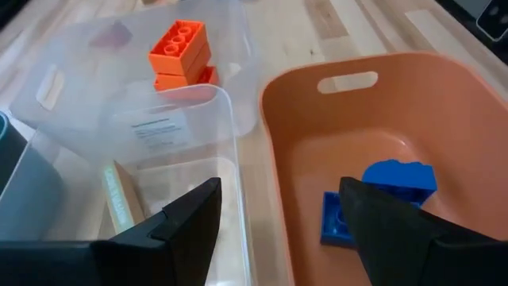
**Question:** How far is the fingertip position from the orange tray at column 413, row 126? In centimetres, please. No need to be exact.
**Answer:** ~16 cm

